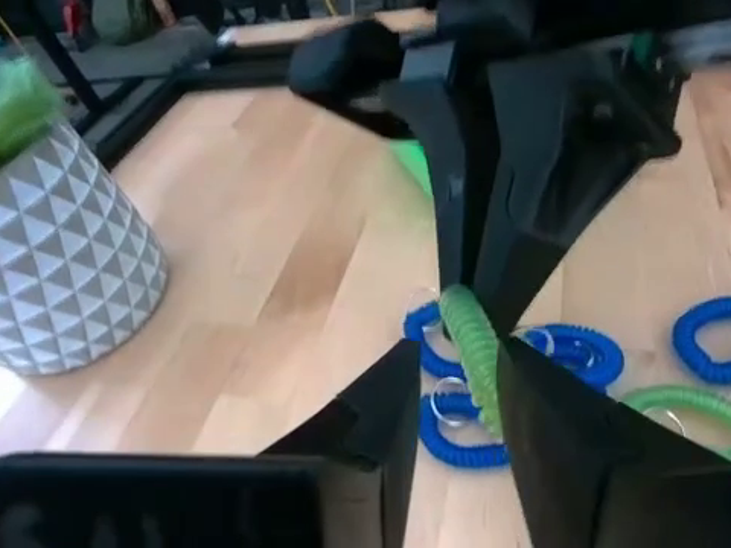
L/R offset to the white patterned plant pot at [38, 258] from the tips in cm? Reply in plain English. The left-right offset of the white patterned plant pot with respect to the end effector is 21.0 centimeters to the left.
Measured only along the gripper's pointing direction, how far away from the fingertips is the white patterned plant pot in cm? Reply in plain English. Looking down the gripper's axis, the fingertips are behind the white patterned plant pot by 15.7 centimeters.
